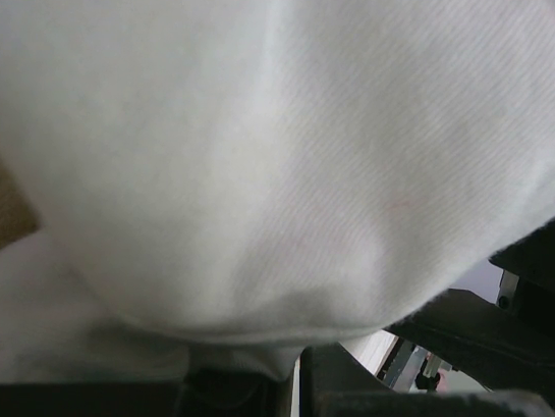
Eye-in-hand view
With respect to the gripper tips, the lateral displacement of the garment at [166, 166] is 13 millimetres left.
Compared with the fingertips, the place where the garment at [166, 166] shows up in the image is higher.
